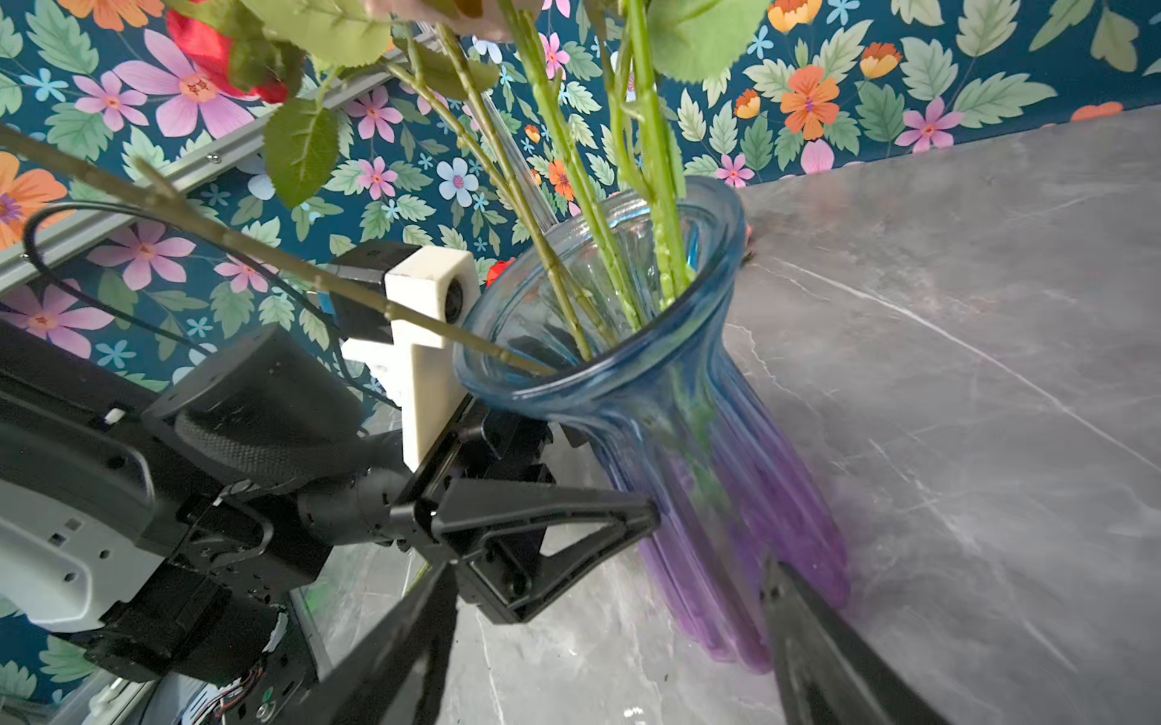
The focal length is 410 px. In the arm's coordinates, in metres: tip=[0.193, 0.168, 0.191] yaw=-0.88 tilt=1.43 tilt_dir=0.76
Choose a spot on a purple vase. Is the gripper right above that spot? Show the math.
Purple vase: pixel (635, 403)
Going straight down, the gripper lands: below the image
Error right in the image ≈ 0.010 m
Error up in the image ≈ 0.056 m
Image right, in the arm's axes = (cos(yaw), sin(yaw)) = (cos(-0.88), sin(-0.88)) = (0.637, -0.771)
Image up, in the arm's axes = (-sin(yaw), cos(yaw)) = (0.771, 0.637)
Move = error right · image right + error up · image up = 0.010 · (0.637, -0.771) + 0.056 · (0.771, 0.637) = (0.050, 0.028) m
Goal = tip + move = (0.193, 0.168) + (0.050, 0.028) = (0.243, 0.196) m
Distance to move = √(0.050² + 0.028²) = 0.057 m
Lined up (within 0.02 m)? 0.057 ≥ 0.02, so no
